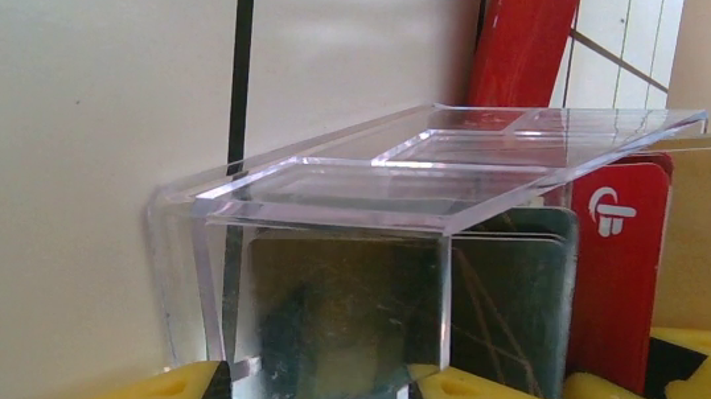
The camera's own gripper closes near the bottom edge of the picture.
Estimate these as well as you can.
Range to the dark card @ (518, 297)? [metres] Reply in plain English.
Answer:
I'd say 0.087 metres.
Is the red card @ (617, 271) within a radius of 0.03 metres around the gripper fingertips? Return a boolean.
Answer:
false
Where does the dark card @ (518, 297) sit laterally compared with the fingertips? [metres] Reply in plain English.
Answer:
0.035 metres to the right, more or less.
